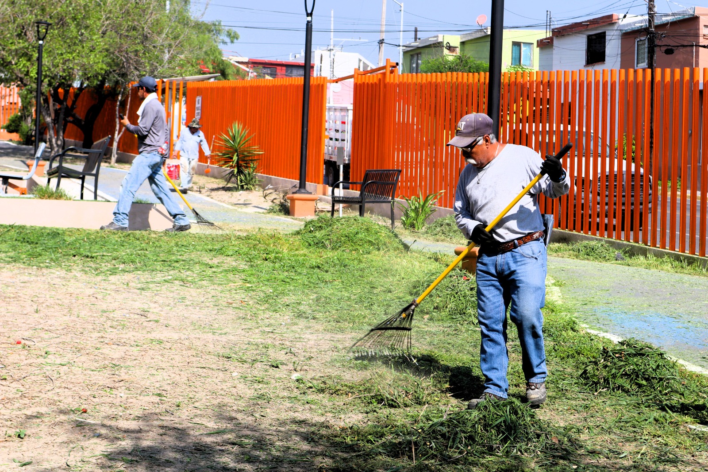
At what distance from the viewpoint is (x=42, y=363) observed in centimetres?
474

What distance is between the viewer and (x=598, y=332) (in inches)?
241

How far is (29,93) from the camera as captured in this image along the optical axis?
28656 millimetres

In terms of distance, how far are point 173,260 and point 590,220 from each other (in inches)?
240

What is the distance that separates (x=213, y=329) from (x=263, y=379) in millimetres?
1269

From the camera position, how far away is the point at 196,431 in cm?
385

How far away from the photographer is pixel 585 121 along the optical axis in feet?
36.7

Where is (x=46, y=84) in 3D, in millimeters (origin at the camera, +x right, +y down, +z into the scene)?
(-10108, -4970, 25312)

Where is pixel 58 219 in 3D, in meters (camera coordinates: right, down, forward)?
(-3.99, -0.22, 10.40)

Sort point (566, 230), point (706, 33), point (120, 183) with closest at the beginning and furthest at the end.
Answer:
1. point (566, 230)
2. point (120, 183)
3. point (706, 33)

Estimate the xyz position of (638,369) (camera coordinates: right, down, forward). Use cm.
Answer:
(178, 84, 482)

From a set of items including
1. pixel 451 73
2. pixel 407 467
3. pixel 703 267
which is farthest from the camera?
pixel 451 73

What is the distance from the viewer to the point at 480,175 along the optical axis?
4.44 metres

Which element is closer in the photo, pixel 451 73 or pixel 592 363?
pixel 592 363

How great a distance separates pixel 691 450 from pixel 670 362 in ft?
3.93

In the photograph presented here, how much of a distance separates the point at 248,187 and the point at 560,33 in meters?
27.2

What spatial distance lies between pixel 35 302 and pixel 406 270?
3845mm

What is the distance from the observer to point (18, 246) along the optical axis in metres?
8.50

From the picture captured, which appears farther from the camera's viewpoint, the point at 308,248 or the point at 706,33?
the point at 706,33

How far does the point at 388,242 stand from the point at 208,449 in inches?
245

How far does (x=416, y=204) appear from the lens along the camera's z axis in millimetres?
13219

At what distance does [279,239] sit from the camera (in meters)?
9.72

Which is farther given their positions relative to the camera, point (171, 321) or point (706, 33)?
point (706, 33)
